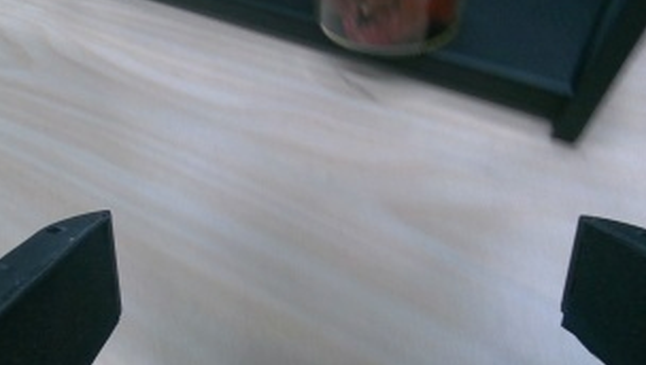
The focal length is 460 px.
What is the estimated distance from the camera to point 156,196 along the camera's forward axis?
0.572 feet

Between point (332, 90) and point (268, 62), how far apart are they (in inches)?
1.48

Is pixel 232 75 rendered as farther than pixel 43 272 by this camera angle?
Yes

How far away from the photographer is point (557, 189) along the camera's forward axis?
17.1 cm

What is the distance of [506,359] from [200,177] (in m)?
0.12

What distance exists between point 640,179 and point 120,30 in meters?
0.25

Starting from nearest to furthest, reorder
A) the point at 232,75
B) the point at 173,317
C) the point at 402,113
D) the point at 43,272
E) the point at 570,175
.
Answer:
the point at 43,272 → the point at 173,317 → the point at 570,175 → the point at 402,113 → the point at 232,75

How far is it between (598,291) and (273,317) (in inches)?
3.56

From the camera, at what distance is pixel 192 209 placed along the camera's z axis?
0.17 m

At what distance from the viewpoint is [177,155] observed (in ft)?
0.61

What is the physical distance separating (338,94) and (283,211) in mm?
67

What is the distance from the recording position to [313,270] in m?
0.15

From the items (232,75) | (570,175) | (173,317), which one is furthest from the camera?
(232,75)

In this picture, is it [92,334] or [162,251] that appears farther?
[162,251]

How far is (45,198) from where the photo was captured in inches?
6.92

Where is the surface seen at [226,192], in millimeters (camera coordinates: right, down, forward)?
(-37, 4, 175)

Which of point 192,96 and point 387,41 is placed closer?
point 387,41

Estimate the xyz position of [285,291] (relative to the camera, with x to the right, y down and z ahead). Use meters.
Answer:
(-0.012, 0.035, 0.148)

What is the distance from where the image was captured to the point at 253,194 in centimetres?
17.4

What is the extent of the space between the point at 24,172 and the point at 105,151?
0.111ft

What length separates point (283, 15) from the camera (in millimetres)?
224

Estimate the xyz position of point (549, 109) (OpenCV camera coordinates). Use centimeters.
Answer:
(8.7, -2.8, 18.4)

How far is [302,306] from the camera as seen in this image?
0.14 meters
